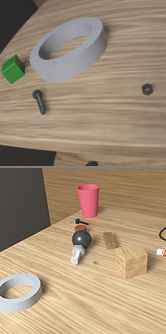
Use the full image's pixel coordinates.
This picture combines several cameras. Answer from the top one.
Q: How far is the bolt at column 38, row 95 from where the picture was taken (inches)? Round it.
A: 9 inches
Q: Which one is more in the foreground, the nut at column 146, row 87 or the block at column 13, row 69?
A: The nut
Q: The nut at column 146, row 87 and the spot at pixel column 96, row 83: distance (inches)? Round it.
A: 2 inches
